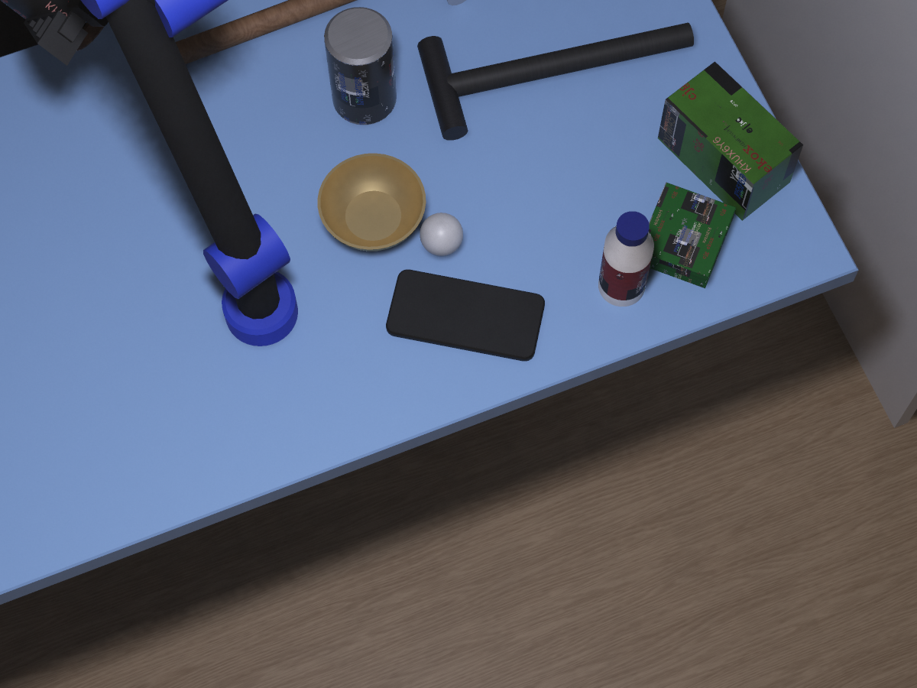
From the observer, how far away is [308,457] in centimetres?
166.4

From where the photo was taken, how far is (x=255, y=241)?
5.157 ft

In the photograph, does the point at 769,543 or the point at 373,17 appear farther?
the point at 769,543

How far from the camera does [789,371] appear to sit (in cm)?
235.3

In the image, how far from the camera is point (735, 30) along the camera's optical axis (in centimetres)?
235.9

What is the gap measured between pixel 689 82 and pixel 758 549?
754mm

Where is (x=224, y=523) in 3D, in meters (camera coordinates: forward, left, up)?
(2.274, 0.302, -0.231)

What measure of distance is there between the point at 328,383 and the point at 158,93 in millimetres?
386

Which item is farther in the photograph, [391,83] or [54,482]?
[391,83]

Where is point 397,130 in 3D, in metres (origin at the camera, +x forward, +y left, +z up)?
(1.803, 0.062, 0.218)

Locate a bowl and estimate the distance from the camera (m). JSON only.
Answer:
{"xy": [371, 202], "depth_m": 1.766}

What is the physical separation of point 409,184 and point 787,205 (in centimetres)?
37.9

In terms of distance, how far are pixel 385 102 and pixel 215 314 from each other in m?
0.276

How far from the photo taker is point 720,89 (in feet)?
5.674

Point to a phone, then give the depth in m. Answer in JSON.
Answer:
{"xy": [465, 315], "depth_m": 1.712}

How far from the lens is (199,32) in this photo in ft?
6.071

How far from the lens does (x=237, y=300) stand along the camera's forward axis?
1.662 metres

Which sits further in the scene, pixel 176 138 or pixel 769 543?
pixel 769 543

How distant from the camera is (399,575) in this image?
224.6cm
